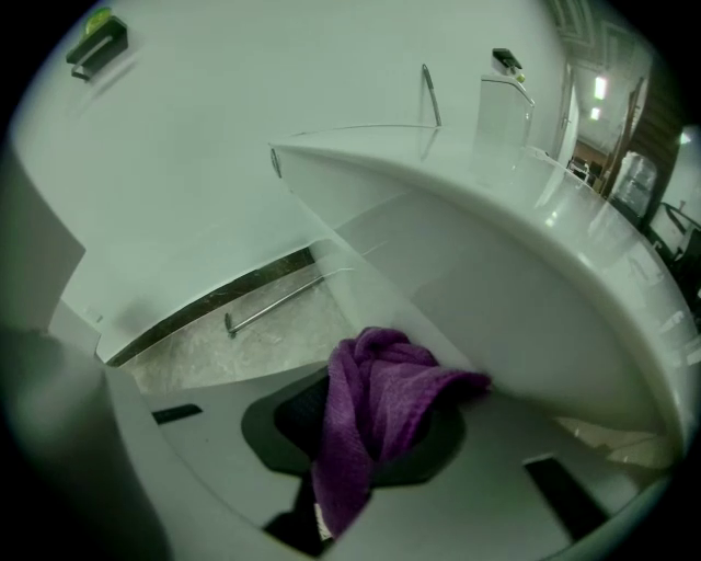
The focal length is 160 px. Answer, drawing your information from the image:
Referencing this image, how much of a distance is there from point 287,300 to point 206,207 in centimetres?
45.1

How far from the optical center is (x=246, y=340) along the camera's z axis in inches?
21.22

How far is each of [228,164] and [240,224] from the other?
0.21m

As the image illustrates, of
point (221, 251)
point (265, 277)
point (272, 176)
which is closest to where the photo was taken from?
point (272, 176)

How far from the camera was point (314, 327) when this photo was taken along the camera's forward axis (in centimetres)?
55.5

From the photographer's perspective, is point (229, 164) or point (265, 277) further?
point (265, 277)

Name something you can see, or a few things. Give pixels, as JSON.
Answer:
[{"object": "purple cloth", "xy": [378, 405]}]

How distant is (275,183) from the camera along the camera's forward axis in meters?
0.48

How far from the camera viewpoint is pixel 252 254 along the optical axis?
0.60 m

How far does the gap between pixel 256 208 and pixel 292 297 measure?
1.194 feet

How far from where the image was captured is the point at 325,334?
0.53 m

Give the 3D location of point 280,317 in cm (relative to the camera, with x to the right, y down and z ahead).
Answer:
(-27.9, 14.0, 59.4)

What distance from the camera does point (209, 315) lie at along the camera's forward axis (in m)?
0.63

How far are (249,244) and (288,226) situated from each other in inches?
6.76

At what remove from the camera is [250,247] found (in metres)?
0.58

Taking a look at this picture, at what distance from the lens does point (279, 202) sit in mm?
533

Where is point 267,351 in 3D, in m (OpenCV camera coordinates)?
(-0.297, 0.243, 0.508)

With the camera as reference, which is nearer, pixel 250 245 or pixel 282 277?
pixel 250 245
